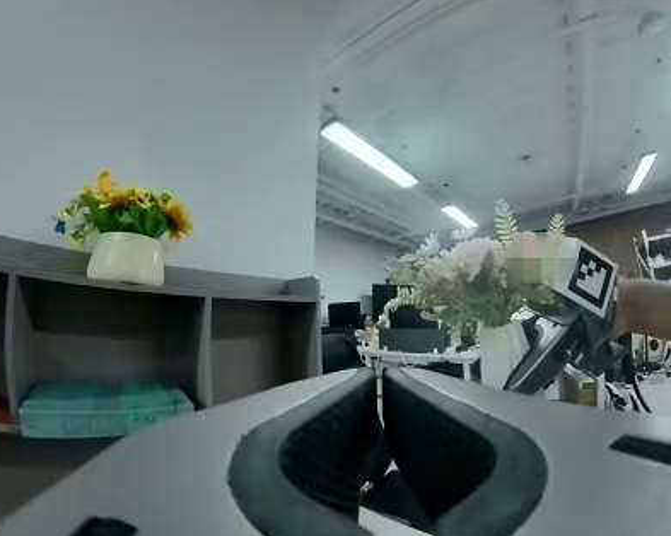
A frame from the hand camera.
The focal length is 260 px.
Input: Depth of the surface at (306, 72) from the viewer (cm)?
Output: 82.6 cm or so.
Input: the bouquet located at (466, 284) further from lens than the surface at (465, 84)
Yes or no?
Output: No
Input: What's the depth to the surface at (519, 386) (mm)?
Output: 194 mm or so.
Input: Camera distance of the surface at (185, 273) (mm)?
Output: Around 505 mm.
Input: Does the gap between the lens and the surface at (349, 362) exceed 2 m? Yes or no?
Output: No
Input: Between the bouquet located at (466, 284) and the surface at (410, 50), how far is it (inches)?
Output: Close to 70.7 in.
